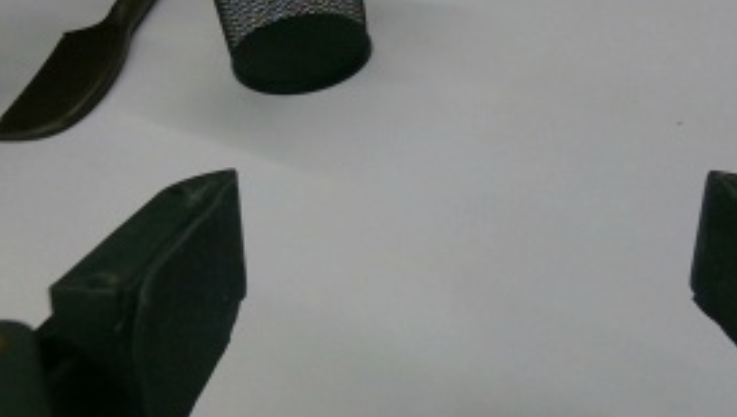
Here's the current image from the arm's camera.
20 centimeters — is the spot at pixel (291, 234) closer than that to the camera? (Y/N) N
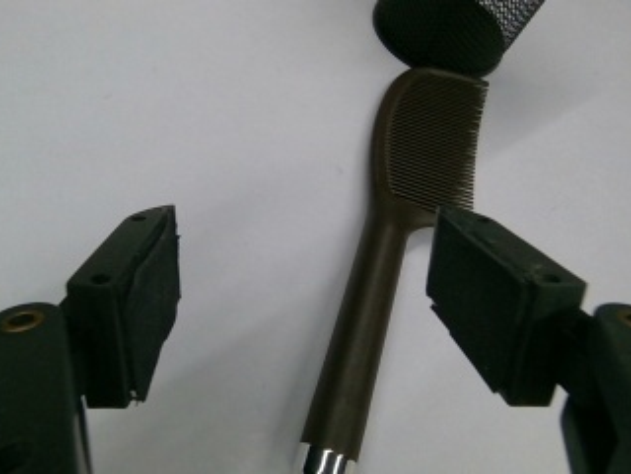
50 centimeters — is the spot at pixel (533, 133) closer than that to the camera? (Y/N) Y
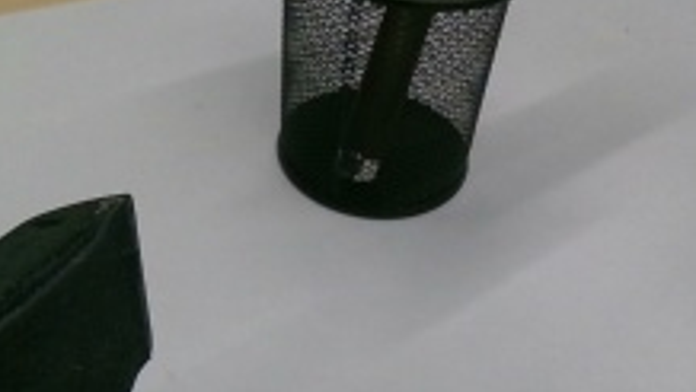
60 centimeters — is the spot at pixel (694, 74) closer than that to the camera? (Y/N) Y
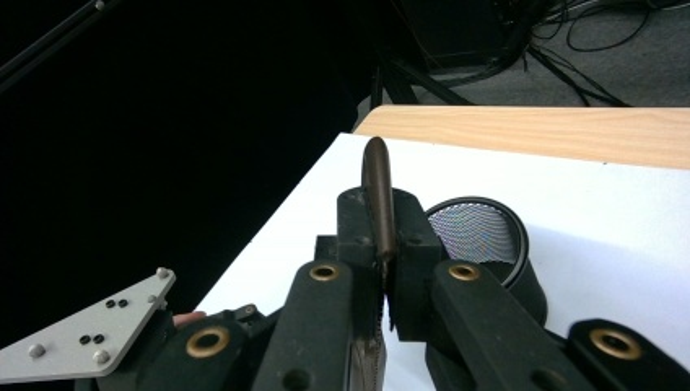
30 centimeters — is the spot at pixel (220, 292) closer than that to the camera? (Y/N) N
